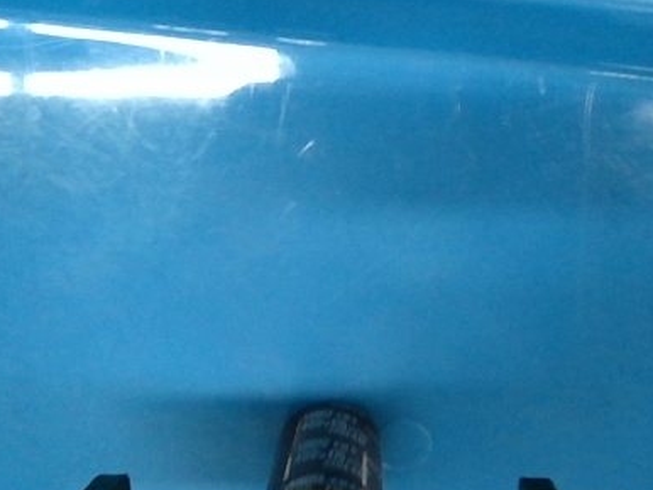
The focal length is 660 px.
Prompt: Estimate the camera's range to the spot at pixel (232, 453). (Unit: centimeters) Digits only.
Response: 19.1

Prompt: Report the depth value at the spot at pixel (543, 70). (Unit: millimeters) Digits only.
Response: 164

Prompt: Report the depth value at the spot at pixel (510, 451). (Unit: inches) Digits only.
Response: 7.3

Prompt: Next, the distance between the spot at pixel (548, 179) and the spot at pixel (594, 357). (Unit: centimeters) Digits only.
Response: 5.2

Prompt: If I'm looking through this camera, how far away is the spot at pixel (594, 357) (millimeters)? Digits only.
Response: 179

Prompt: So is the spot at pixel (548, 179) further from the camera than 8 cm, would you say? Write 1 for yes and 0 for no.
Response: 1

